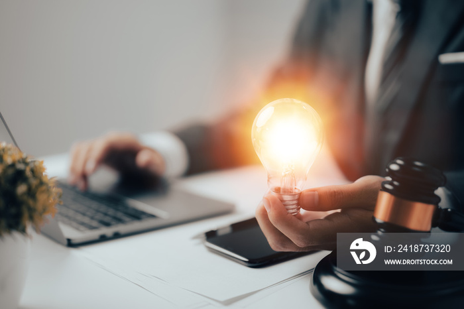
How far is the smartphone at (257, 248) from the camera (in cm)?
49.6
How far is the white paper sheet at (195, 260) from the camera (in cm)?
46.5
